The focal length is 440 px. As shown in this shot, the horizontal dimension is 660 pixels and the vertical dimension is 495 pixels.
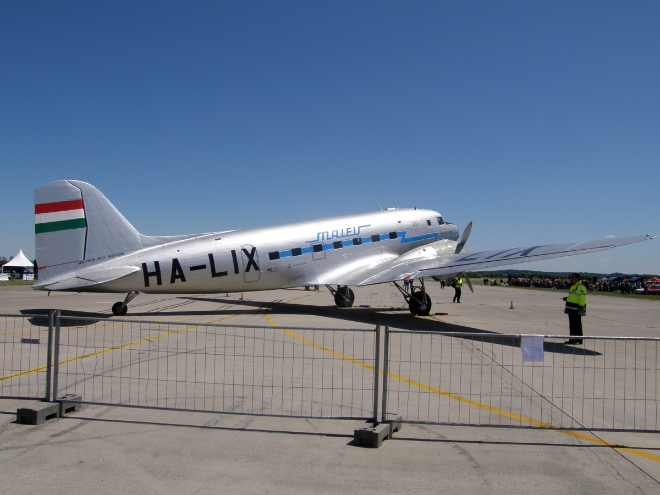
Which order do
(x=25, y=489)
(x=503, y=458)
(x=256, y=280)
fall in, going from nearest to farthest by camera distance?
(x=25, y=489), (x=503, y=458), (x=256, y=280)

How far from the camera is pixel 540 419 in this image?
5957 mm

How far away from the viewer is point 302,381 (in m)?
6.68

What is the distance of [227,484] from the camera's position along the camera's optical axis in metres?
4.11

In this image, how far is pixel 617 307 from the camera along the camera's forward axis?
2741 centimetres

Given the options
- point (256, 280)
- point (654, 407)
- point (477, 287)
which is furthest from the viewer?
point (477, 287)

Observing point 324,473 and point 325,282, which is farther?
point 325,282

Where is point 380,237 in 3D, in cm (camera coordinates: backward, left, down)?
(-2059, -236, -48)

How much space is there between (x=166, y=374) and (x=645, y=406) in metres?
7.52

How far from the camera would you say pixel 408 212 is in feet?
71.5

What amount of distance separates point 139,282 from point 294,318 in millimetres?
5758

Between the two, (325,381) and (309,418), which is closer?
(309,418)

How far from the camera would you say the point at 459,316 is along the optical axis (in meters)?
18.9

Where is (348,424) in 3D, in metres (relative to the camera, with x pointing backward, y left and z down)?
(-5.68, -0.25, 2.30)

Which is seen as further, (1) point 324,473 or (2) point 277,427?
(2) point 277,427

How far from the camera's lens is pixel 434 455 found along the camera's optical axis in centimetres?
482

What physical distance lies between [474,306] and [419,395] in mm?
19354

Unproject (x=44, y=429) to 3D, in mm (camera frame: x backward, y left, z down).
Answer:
(-5348, 3485, 2217)

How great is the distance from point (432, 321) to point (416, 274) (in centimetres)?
188

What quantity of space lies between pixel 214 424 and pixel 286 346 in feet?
16.8

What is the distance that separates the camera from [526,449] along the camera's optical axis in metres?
5.02

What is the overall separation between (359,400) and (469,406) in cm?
158

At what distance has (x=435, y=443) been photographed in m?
5.15
